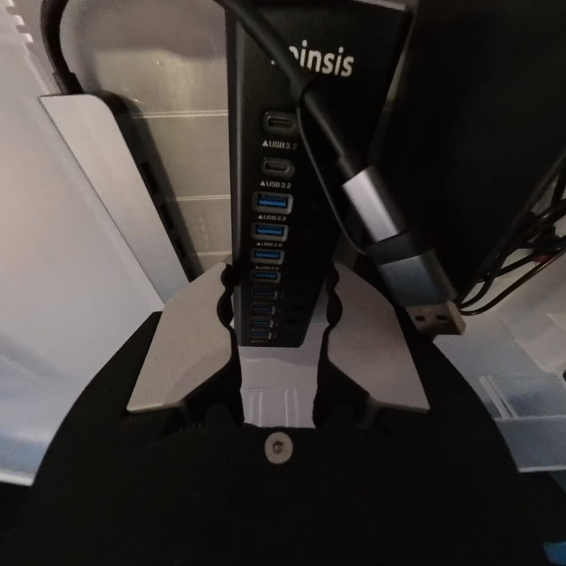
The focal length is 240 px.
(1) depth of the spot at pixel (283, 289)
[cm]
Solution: Estimated at 12.9 cm.
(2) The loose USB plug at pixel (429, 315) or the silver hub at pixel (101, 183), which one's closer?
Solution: The nearer one is the loose USB plug.
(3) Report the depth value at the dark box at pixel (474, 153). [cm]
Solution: Looks like 5.7 cm.
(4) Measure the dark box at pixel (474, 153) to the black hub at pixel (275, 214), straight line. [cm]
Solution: Estimated: 6.5 cm.
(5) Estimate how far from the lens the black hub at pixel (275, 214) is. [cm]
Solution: The black hub at pixel (275, 214) sits about 9.9 cm away.
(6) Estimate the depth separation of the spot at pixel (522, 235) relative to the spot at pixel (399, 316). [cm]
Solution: by 3.8 cm
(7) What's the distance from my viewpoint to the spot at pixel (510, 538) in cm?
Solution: The camera is 4.1 cm from the spot at pixel (510, 538).
